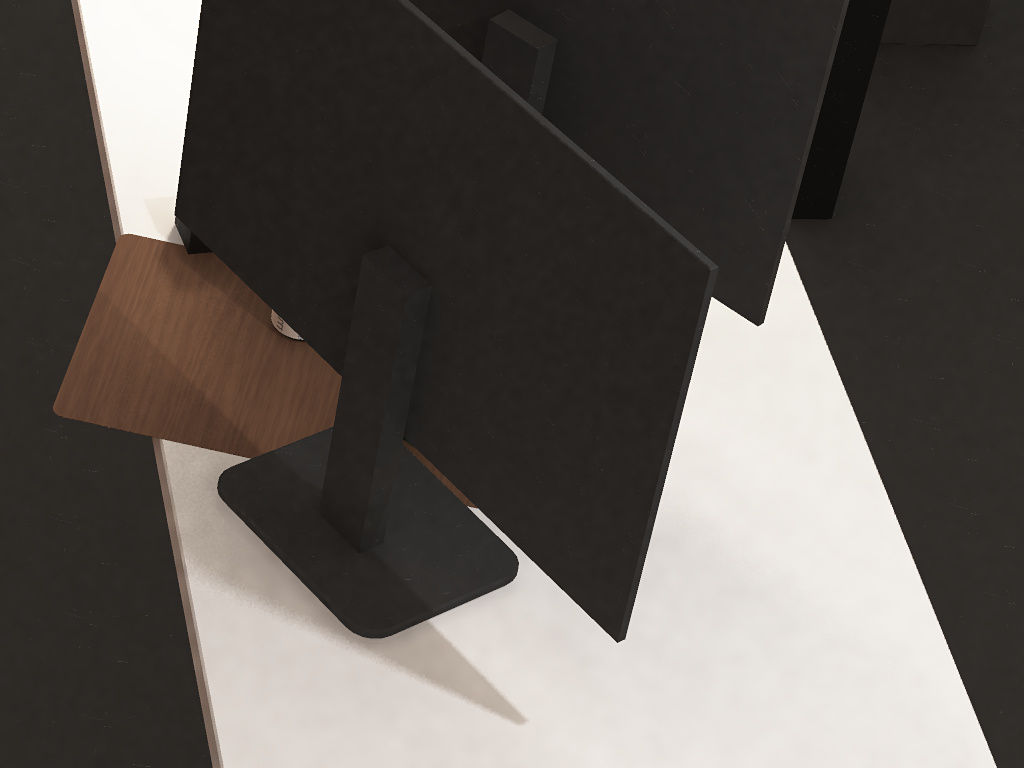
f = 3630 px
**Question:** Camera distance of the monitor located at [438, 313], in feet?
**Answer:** Roughly 9.1ft.

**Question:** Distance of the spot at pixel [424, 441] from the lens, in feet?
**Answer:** Roughly 9.3ft.

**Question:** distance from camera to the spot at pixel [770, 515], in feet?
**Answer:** Roughly 10.0ft.

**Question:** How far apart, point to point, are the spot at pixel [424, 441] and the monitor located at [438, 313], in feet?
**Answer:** Roughly 0.4ft.

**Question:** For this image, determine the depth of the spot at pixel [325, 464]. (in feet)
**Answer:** Roughly 9.8ft.

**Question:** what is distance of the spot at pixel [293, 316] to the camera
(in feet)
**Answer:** Roughly 9.7ft.

